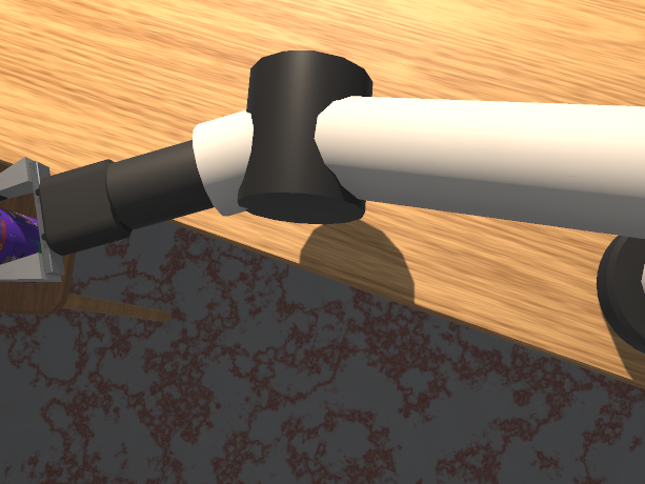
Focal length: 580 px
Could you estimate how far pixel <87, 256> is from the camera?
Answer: 61.3 in
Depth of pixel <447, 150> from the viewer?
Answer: 12.5 in
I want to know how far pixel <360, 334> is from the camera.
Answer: 54.7 in
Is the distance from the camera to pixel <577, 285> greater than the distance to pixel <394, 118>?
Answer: yep
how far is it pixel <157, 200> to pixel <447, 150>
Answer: 7.9 in
